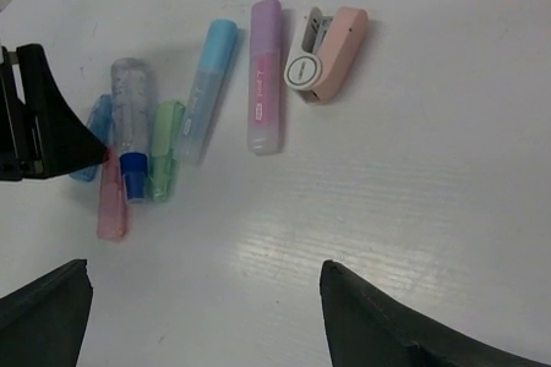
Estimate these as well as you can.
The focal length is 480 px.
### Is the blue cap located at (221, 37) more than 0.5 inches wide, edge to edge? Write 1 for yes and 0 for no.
1

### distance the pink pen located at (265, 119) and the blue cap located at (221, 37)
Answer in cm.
8.5 centimeters.

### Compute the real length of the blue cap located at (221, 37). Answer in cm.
4.4 centimeters.

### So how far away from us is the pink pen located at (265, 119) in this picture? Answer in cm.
33.9 centimeters.

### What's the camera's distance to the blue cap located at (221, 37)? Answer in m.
0.374 meters.

